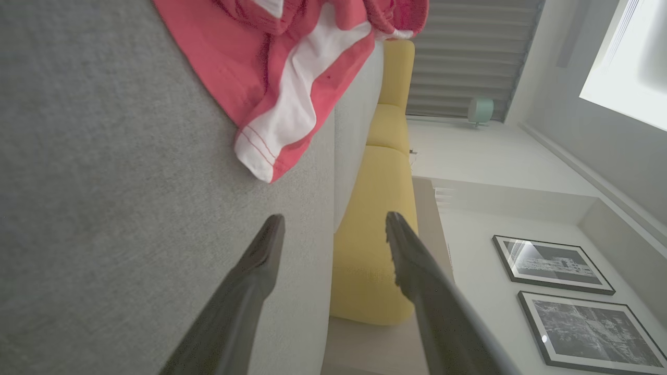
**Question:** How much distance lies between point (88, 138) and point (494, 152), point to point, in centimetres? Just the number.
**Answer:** 305.5

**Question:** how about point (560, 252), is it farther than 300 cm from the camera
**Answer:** nope

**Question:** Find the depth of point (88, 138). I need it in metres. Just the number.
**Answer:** 0.086

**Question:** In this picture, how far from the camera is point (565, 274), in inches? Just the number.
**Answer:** 61.1

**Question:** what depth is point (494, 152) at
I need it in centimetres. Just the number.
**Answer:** 256.3

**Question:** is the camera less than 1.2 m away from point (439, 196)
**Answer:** nope

